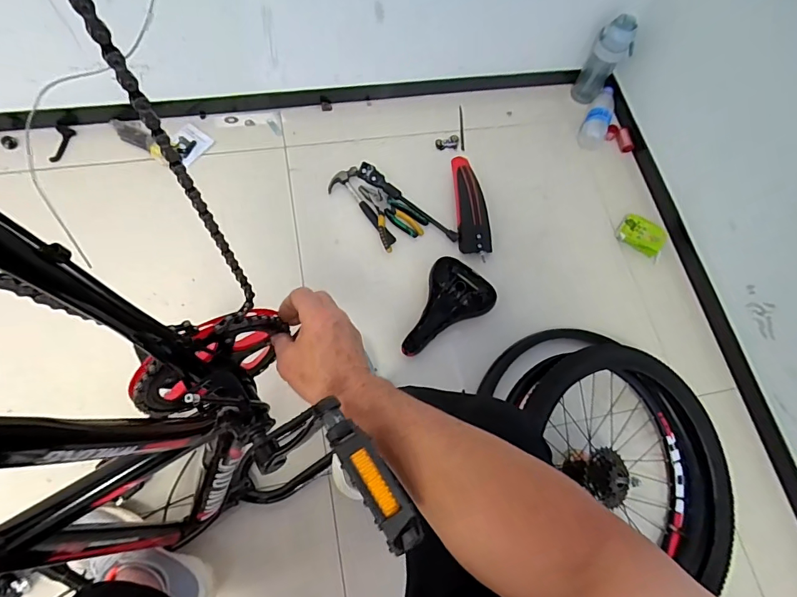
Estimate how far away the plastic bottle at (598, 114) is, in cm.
118.0
